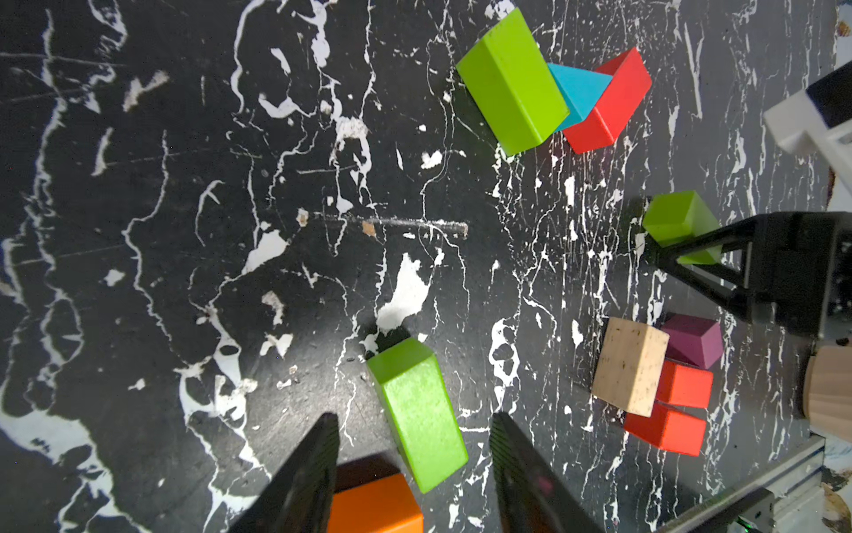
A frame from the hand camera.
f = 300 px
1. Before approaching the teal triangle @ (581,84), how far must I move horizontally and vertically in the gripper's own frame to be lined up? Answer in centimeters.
9.6 centimeters right, then 9.6 centimeters up
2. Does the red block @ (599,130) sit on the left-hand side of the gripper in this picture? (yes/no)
no
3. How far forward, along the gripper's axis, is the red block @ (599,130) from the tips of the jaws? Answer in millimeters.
140 millimeters
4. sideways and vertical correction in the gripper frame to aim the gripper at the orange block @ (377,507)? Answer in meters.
0.019 meters left, then 0.080 meters down
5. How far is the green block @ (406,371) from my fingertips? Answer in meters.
0.043 meters
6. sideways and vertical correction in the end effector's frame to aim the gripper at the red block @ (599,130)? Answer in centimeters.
11.5 centimeters right, then 7.2 centimeters up
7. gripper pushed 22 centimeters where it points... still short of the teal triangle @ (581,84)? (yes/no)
no
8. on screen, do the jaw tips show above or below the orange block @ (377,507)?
above
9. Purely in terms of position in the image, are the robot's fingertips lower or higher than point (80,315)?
lower
